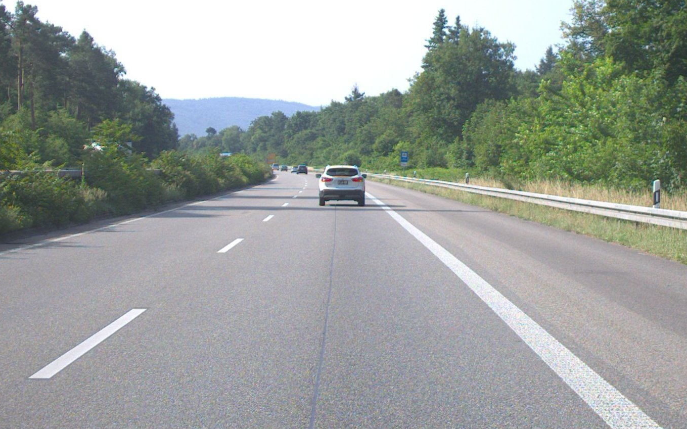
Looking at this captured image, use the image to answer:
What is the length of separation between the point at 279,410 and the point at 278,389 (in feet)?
3.51

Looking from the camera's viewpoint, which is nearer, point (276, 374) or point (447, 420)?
point (447, 420)

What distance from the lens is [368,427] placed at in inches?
405

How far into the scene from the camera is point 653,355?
14218 millimetres

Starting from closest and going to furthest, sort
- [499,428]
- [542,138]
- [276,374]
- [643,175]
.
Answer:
[499,428] → [276,374] → [643,175] → [542,138]

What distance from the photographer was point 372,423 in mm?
10459

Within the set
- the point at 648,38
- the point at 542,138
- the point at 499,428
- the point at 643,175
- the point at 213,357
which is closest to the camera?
the point at 499,428

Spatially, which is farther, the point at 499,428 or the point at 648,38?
the point at 648,38

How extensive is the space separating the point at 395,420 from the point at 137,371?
10.3 feet

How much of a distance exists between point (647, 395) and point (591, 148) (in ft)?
192

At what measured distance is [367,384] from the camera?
12.4m

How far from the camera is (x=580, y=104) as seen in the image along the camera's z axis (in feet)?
240

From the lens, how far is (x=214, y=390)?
475 inches

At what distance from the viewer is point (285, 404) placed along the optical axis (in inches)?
442

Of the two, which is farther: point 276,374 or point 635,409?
point 276,374

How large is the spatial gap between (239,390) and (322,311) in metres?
6.59

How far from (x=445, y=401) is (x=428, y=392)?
45 centimetres

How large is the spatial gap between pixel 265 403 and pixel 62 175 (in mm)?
31179

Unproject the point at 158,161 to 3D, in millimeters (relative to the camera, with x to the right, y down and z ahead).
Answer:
(-7078, -2023, 66343)

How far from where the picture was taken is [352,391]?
11883 millimetres

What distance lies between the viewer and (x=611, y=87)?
71926 mm

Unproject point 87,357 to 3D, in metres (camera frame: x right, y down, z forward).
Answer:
(-2.06, 1.14, 13.99)

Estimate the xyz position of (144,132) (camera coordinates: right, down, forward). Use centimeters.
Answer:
(-697, -287, 6093)
